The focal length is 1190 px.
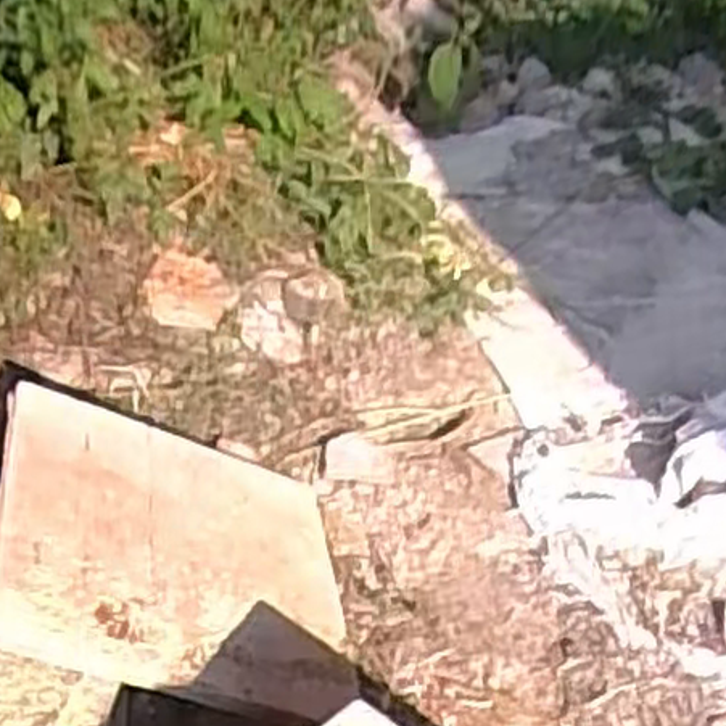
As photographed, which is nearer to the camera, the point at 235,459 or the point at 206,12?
the point at 235,459

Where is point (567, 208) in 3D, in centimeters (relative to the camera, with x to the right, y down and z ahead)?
(23.6, -17.9, 141.4)

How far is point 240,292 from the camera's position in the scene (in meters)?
1.133

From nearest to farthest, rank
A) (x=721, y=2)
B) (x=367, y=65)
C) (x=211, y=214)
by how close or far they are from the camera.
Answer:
(x=211, y=214), (x=367, y=65), (x=721, y=2)

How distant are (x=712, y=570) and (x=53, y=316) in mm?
602

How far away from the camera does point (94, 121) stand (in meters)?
1.181

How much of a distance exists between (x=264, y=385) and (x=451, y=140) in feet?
1.920

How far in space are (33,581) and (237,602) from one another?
14.6cm

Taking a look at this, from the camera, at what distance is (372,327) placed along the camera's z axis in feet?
3.774

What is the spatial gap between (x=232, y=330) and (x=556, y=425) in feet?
0.991

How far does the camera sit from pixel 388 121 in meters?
1.435

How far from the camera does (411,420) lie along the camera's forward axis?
103.6 cm

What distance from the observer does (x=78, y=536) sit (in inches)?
29.55

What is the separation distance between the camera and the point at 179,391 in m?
1.024

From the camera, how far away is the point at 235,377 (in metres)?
1.043

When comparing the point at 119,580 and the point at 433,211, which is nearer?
the point at 119,580

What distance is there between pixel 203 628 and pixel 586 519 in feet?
1.142

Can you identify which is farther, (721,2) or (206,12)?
(721,2)

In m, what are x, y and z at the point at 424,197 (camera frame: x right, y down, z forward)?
(0.065, -0.178, 1.300)

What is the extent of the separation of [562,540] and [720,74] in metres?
1.045

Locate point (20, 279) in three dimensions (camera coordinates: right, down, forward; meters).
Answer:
(-0.317, -0.077, 1.088)

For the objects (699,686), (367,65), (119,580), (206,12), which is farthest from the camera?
(367,65)

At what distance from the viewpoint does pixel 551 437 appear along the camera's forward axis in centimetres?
103.1
